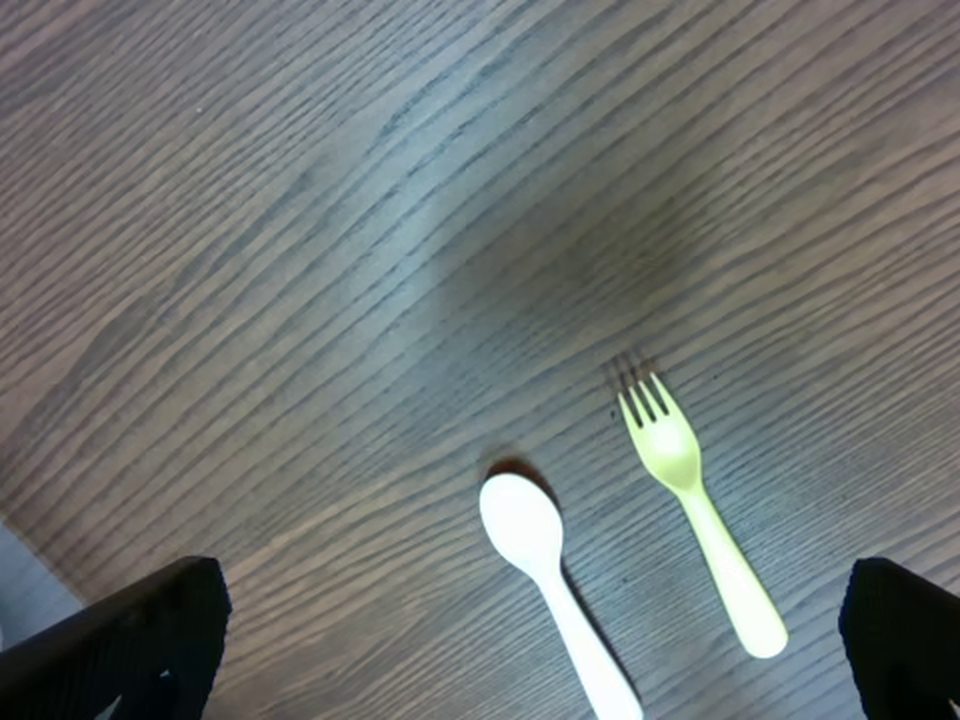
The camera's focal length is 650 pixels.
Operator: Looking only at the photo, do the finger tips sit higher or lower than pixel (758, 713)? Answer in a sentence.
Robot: In the photo, the finger tips appear higher than pixel (758, 713).
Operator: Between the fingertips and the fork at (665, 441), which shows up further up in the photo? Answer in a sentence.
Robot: In the photo, the fork at (665, 441) appears further up.
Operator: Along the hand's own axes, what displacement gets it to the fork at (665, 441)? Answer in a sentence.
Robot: Using the gripper's own axes, the move from the fingertips to the fork at (665, 441) is 2.3 in right, 3.1 in down and 6.6 in forward.
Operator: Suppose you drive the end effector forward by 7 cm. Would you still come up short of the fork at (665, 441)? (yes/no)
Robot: yes
